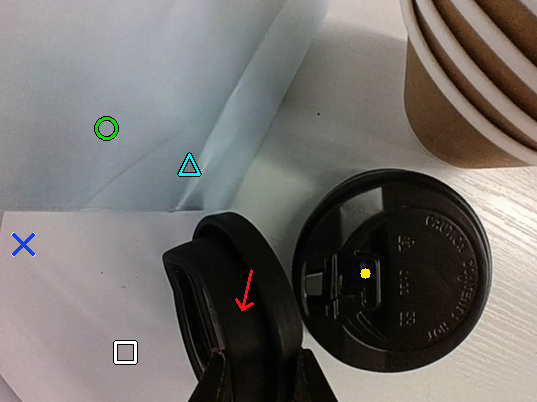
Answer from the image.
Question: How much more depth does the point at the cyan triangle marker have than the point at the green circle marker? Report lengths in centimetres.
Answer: 4.4

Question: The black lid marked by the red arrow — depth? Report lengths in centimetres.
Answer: 8.9

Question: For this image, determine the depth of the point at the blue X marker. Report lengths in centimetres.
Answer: 22.6

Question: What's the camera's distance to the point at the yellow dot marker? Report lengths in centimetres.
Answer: 11.3

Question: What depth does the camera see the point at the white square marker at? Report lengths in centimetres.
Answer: 19.3

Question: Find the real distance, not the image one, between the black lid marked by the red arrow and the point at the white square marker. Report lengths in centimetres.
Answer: 16.0

